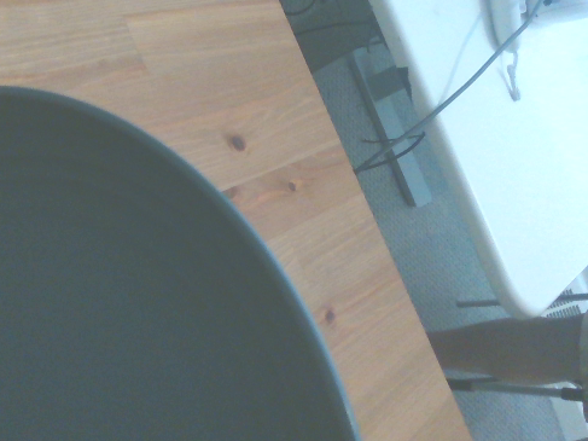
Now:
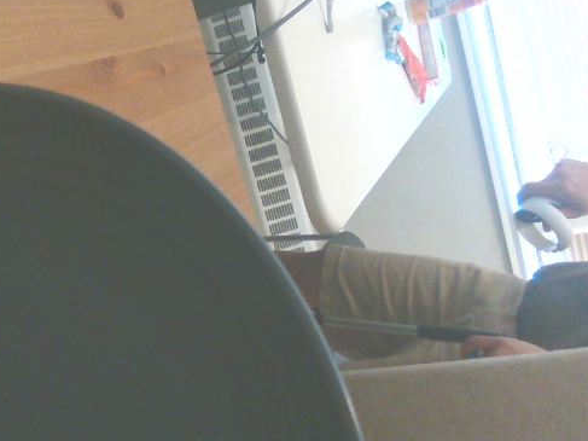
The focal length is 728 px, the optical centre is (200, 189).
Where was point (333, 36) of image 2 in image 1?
[523, 103]
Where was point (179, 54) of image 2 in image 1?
[312, 167]
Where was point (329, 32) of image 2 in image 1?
[515, 99]
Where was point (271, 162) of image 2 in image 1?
hidden
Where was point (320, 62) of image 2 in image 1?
[504, 134]
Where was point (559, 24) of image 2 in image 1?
out of view
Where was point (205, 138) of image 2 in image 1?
[347, 242]
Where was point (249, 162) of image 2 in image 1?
hidden
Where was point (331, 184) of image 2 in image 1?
[525, 264]
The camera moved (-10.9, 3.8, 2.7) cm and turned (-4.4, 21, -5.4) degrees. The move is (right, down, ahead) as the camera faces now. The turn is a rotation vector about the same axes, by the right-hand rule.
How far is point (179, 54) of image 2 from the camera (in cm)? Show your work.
In image 1: (312, 167)
Lens distortion: small
Without the rotation = (312, 167) rotated by (4.4, -21, 5.4) degrees = (46, 108)
Parallax in x = 46 − 179 = -133 px
Pixels from centre = 46 − 200 = -154 px
Depth = (focal length × move right − pixels from centre × move ahead) / parallax = (728 × (-10.9) − (-154) × 2.7) / (-133) = (-7935.2 − (-415.8)) / (-133) = -7519.4 / (-133) = 56.5 cm
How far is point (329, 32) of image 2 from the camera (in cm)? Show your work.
In image 1: (515, 99)
Lens distortion: small
Without the rotation = (515, 99) rotated by (4.4, -21, 5.4) degrees = (241, 67)
Parallax in x = 241 − 329 = -88 px
Pixels from centre = 241 − 200 = 41 px
Depth = (focal length × move right − pixels from centre × move ahead) / parallax = (728 × (-10.9) − 41 × 2.7) / (-88) = (-7935.2 − 110.7) / (-88) = -8045.9 / (-88) = 91.4 cm
